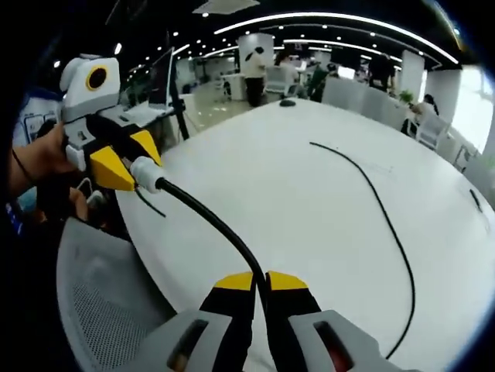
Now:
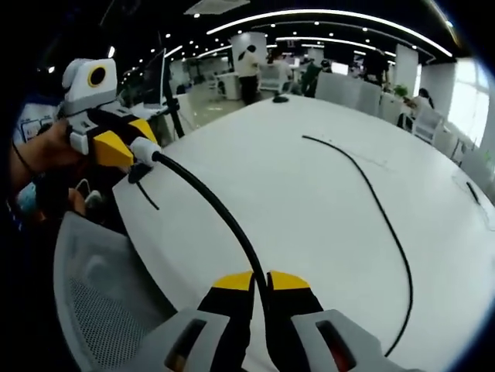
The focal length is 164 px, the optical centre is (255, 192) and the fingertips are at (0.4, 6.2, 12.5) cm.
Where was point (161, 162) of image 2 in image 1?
[165, 190]
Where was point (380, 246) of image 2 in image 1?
[383, 252]
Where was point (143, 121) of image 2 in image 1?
[146, 132]
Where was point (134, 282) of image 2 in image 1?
[137, 284]
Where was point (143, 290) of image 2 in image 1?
[145, 292]
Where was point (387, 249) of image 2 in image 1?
[390, 254]
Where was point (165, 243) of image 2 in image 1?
[169, 252]
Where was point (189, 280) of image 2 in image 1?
[187, 286]
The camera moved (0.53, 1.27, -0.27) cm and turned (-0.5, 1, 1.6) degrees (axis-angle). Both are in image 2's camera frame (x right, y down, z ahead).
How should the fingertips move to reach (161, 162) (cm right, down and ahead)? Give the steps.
Same point in image 1: (165, 190)
Lens distortion: too large to triangulate
Estimated depth ≈ 10.4 cm
Right of the camera ≈ -6.8 cm
Down from the camera ≈ -2.2 cm
From the fingertips = (right, down, depth) − fingertips = (-6.8, -2.2, 10.4) − (0.4, 6.2, 12.5) = (-7.2, -8.4, -2.1) cm
Would the fingertips close on that exact spot? no
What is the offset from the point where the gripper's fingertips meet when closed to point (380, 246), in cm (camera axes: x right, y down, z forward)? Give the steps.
Same point in image 1: (383, 252)
Lens distortion: too large to triangulate
Estimated depth ≈ 22.7 cm
Right of the camera ≈ 23.4 cm
Down from the camera ≈ 9.9 cm
From the fingertips = (right, down, depth) − fingertips = (23.4, 9.9, 22.7) − (0.4, 6.2, 12.5) = (23.0, 3.7, 10.2) cm
Would the fingertips close on that exact spot? no
